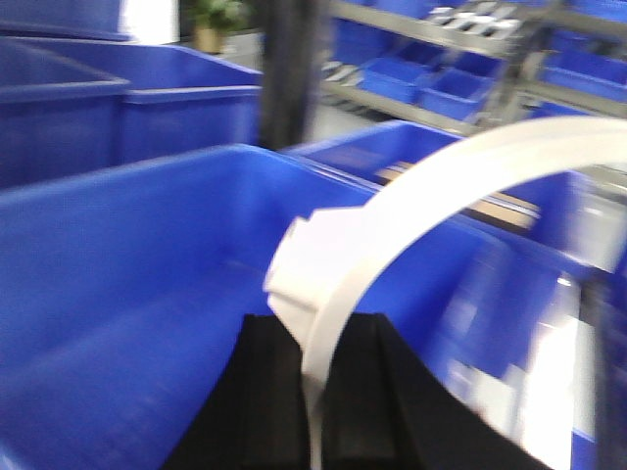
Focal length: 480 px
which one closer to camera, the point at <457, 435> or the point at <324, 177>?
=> the point at <457, 435>
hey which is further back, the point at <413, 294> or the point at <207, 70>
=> It would be the point at <207, 70>.
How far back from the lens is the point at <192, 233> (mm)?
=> Close to 548 millimeters.
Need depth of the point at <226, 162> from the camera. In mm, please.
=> Around 565 millimeters.
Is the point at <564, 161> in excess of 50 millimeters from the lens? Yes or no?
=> yes
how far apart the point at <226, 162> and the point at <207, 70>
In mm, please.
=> It comes to 458 millimeters.
